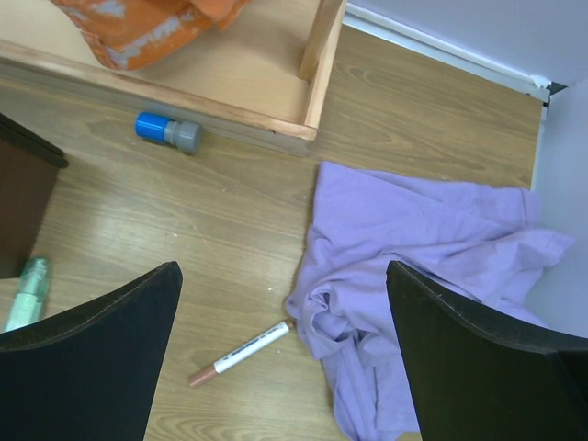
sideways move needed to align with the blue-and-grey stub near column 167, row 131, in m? 0.130 meters to the left
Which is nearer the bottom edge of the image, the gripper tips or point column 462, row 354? point column 462, row 354
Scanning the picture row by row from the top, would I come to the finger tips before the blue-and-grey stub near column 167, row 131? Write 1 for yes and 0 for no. 0
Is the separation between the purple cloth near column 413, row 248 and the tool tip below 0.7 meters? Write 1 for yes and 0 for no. 1
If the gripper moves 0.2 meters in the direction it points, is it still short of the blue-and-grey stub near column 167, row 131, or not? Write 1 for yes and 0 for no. 1
